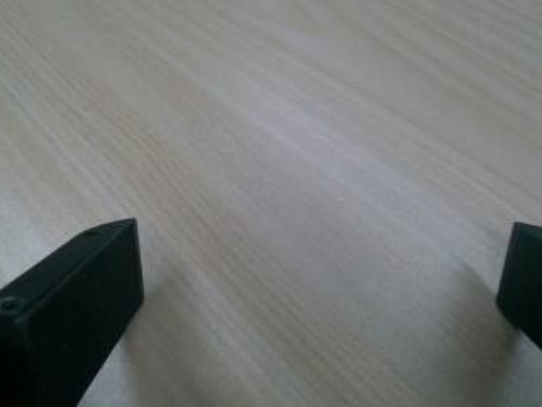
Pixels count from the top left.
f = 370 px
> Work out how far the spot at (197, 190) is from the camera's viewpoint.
0.110 metres.
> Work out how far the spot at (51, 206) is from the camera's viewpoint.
0.108 metres.
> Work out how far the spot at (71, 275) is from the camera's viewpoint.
0.059 metres.
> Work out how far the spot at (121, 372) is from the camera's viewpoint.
0.088 metres.
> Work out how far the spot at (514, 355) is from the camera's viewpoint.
0.087 metres.
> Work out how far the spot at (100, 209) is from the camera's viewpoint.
0.108 metres.
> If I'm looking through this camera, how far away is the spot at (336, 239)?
0.102 metres.
